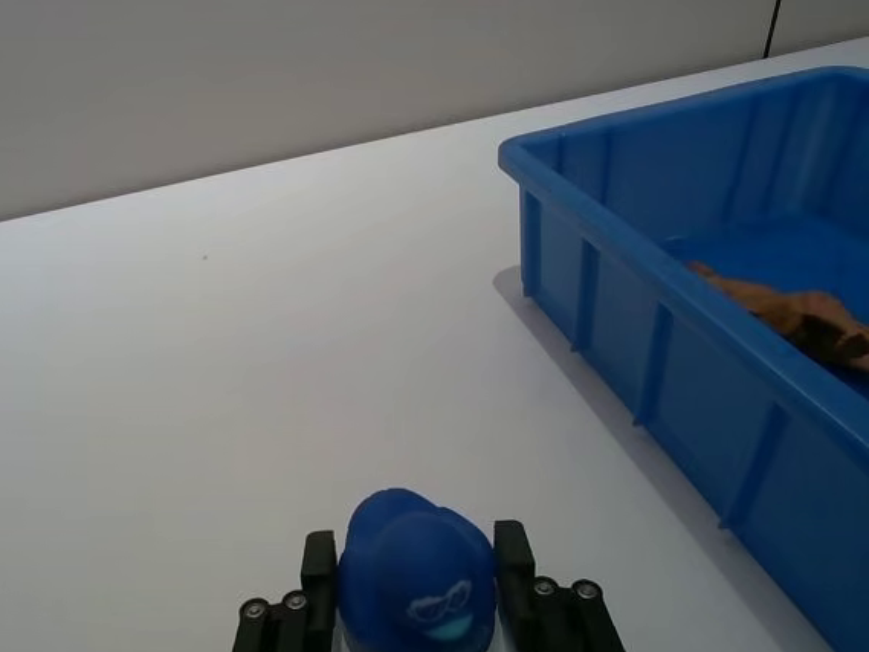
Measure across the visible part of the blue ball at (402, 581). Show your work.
Physical span ≈ 4.0 cm
Endpoints: (339, 581), (495, 581)
Apparent span = 495 − 339 = 156 px
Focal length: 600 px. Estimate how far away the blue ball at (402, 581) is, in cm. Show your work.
Distance = focal length × physical span ÷ apparent span = 600 × 4.0 ÷ 156 = 15.4 cm
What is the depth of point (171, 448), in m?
0.227
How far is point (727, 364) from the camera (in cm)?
15.5
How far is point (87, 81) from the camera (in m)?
0.402
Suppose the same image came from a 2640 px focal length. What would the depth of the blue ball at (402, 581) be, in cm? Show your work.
Distance = focal length × physical span ÷ apparent span = 2640 × 4.0 ÷ 156 = 67.7 cm
